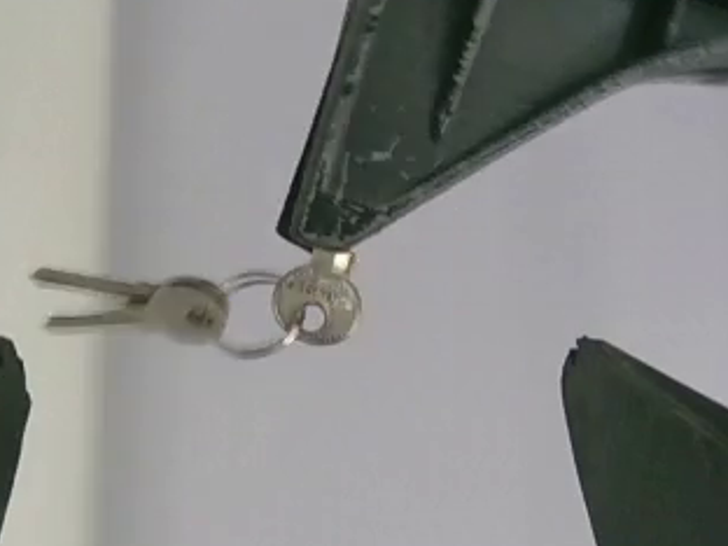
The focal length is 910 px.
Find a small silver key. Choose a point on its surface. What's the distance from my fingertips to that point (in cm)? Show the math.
Where the fingertips would meet: at (298, 359), depth: about 14.9 cm
Small silver key: at (306, 292), depth: about 19.7 cm
Ahead = object depth - fingertip depth = 19.7 - 14.9 = 4.8 cm
Right of the fingertips: about 0.1 cm
Down from the fingertips: about -0.9 cm
Total distance = sqrt(ahead^2 + right^2 + down^2) = sqrt(4.8^2 + 0.1^2 + (-0.9)^2) = 4.9 cm
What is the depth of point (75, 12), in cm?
71.2
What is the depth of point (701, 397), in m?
0.115
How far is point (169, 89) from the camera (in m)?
0.805
